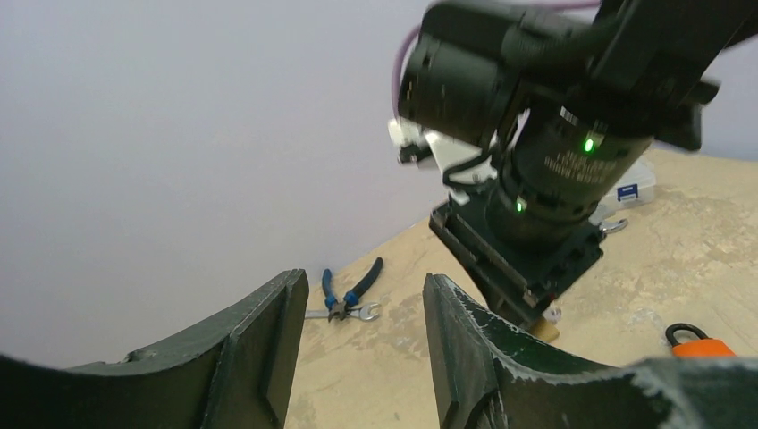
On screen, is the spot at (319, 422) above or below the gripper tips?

Below.

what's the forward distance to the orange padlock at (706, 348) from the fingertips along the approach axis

62 millimetres.

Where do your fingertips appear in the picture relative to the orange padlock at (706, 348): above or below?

Above.

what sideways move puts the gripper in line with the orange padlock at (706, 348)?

304 millimetres to the right.

